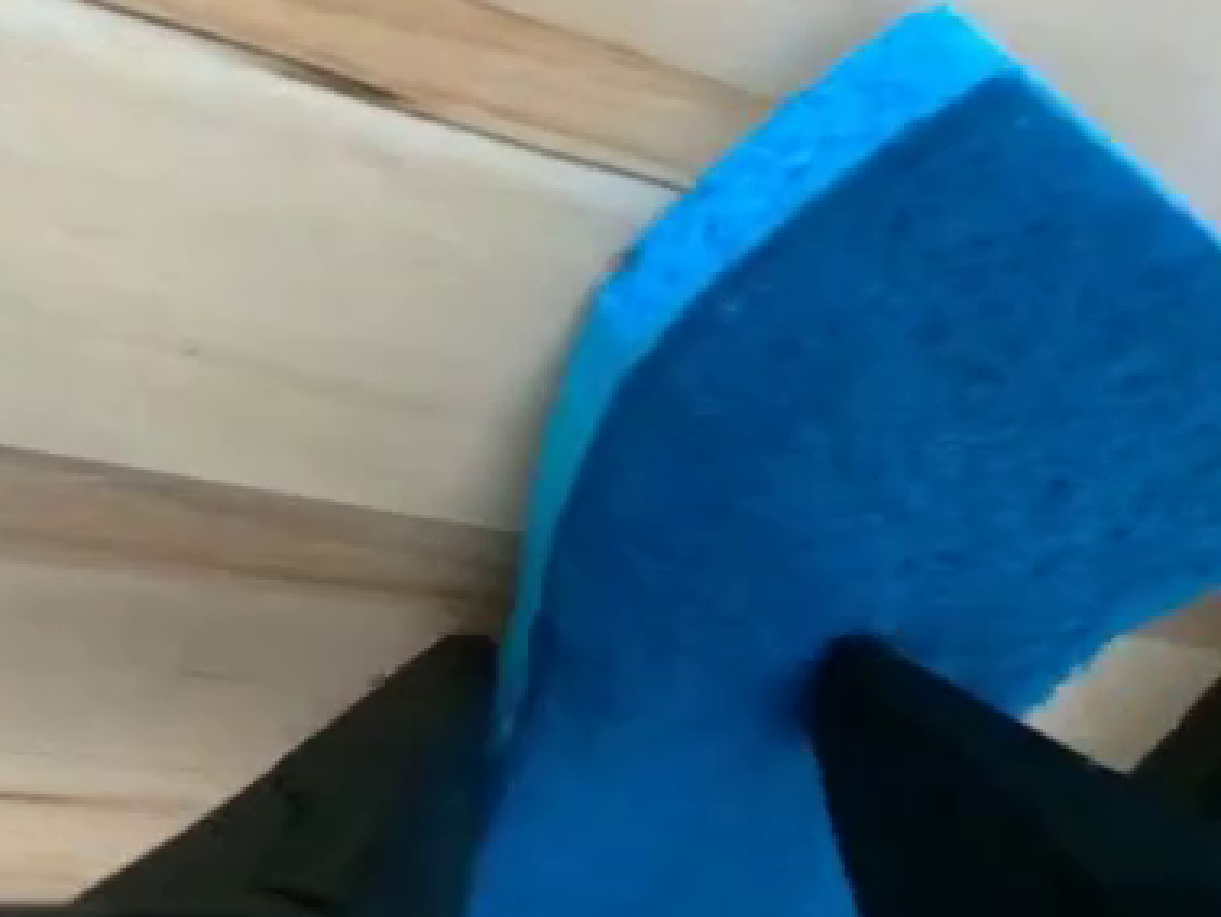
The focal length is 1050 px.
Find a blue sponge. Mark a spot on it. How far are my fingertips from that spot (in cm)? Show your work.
Where the fingertips would meet: pixel (662, 674), depth ≈ 10.9 cm
Blue sponge: pixel (953, 416), depth ≈ 8.7 cm
Ahead = object depth − fingertip depth = 8.7 − 10.9 = -2.2 cm
Right of the fingertips ≈ 2.2 cm
Down from the fingertips ≈ -2.5 cm
Straight-line distance = √(ahead² + right² + down²) = √((-2.2)² + 2.2² + (-2.5)²) = 4.0 cm
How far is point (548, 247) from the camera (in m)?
0.069
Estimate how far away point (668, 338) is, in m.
0.079
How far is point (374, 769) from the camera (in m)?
0.075
